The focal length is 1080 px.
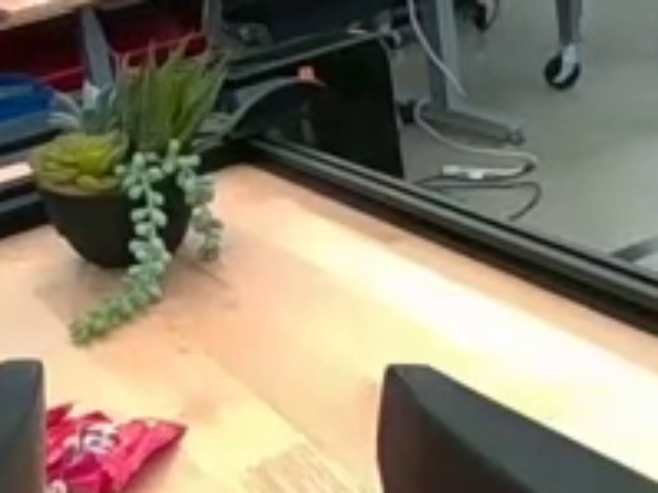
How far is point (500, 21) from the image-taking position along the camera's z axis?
15.945 ft

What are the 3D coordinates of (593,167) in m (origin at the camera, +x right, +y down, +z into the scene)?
(0.726, -0.228, 3.234)

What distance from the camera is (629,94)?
3849 millimetres

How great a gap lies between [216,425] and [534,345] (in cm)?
14.8

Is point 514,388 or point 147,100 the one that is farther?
point 147,100

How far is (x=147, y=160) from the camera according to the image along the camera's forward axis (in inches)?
25.81

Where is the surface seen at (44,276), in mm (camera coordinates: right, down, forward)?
(-186, 20, 679)

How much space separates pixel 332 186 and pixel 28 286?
218mm

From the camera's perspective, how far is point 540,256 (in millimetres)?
576

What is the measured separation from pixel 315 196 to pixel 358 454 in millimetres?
329

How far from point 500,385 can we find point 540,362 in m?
0.025

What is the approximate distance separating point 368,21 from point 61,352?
9.698ft

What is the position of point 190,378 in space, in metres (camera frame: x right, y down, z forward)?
(-0.069, 0.064, 0.520)

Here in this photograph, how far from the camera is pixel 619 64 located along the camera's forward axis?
164.03 inches

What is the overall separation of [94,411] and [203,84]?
0.281 metres

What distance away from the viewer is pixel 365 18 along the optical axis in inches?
134.11

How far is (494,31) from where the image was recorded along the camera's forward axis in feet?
15.566

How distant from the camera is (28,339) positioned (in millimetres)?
585

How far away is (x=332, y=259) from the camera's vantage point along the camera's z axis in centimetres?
63.7
